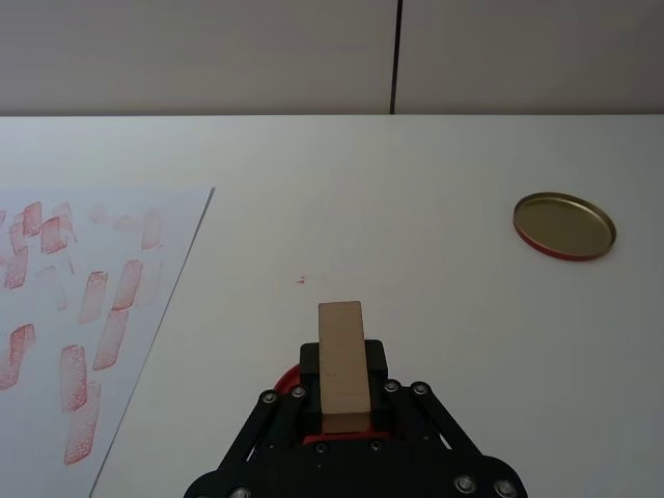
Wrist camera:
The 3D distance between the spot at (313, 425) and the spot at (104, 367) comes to 15 centimeters.
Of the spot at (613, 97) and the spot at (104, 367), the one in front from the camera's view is the spot at (104, 367).
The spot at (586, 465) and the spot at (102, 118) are 48 centimeters apart.
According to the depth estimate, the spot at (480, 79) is 38 centimeters from the camera.
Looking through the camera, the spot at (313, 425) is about 15 centimeters away.
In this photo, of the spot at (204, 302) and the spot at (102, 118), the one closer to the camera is the spot at (204, 302).
